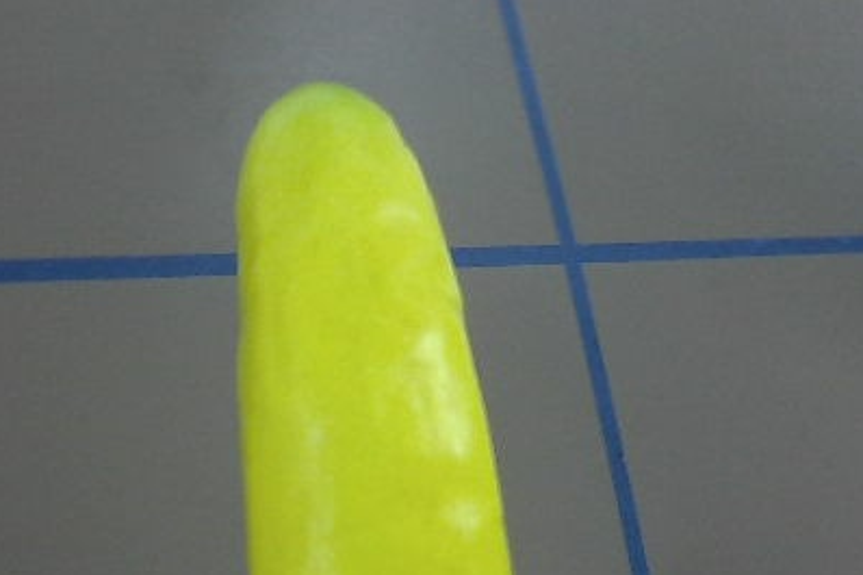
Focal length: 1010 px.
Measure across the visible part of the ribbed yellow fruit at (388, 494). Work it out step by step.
True span: about 3.5 cm
Opposite edges: (247, 502), (496, 488)
Apparent span = sqrt((496 - 247)^2 + (502 - 488)^2) = 249 px
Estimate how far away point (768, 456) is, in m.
0.516
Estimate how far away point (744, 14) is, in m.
0.589
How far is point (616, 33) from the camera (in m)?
0.548
